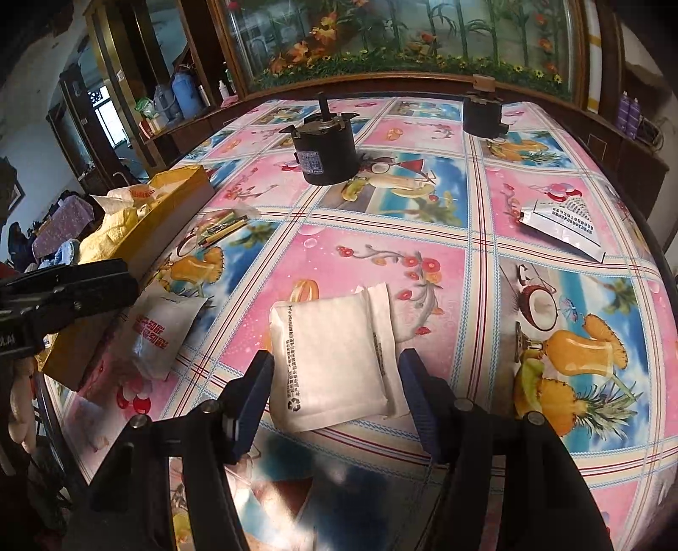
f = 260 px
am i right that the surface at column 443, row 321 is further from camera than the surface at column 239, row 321 nope
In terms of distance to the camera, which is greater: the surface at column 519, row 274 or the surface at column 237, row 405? the surface at column 519, row 274
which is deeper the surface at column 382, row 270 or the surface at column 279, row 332 the surface at column 382, row 270
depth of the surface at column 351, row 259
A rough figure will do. 17 cm
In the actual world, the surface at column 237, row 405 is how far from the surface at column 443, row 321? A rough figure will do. 11 cm
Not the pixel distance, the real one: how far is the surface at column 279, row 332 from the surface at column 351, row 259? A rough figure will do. 7 cm
